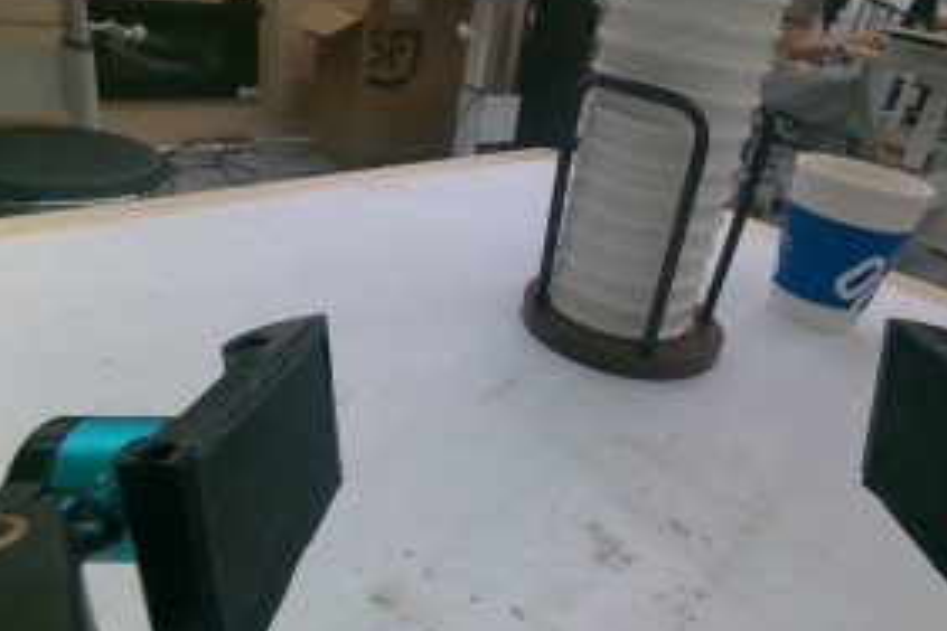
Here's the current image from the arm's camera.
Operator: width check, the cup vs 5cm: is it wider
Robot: yep
